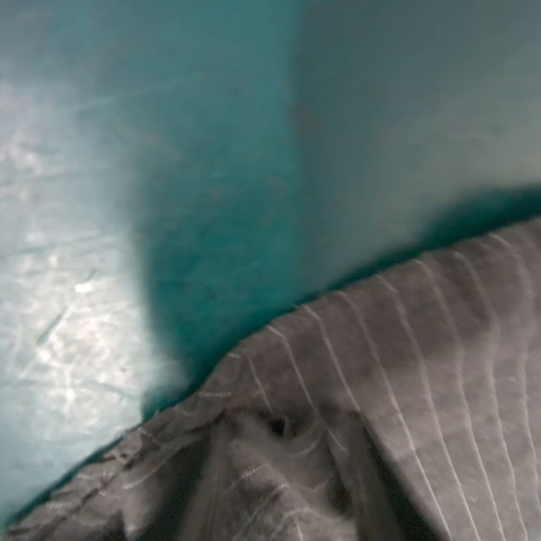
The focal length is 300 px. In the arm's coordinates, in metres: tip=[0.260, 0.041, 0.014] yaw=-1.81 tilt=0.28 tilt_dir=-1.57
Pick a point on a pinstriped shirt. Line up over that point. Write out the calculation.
Pinstriped shirt: pixel (466, 374)
Going straight down, the gripper lands at: (283, 440)
Gap right in the image ≈ 0.060 m
Gap up in the image ≈ 0.015 m
Image right, in the arm's axes = (cos(yaw), sin(yaw)) = (cos(-1.81), sin(-1.81)) = (-0.237, -0.972)
Image up, in the arm's axes = (-sin(yaw), cos(yaw)) = (0.972, -0.237)
Move = gap right · image right + gap up · image up = 0.060 · (-0.237, -0.972) + 0.015 · (0.972, -0.237) = (0.000, -0.062) m
Goal = tip + move = (0.260, 0.041) + (0.000, -0.062) = (0.260, -0.021) m
Distance to move = √(0.000² + (-0.062)²) = 0.062 m
Already lined up (within 0.02 m)? 0.062 ≥ 0.02, so no
